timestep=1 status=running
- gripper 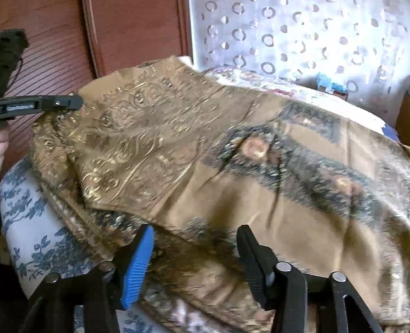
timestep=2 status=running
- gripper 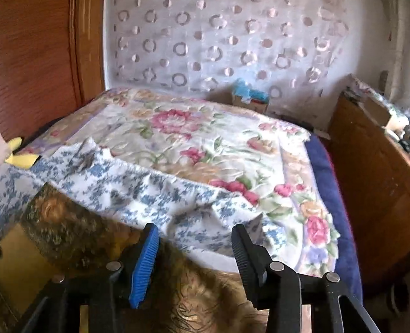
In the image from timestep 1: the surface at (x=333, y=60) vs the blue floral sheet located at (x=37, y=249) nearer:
The blue floral sheet located at (x=37, y=249).
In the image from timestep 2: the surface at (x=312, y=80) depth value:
151.0 cm.
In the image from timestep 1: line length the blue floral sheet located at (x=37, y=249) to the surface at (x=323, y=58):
220.6 cm.
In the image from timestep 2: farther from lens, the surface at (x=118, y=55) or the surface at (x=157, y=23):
The surface at (x=118, y=55).
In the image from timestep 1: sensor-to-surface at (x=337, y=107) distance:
105.1 cm.
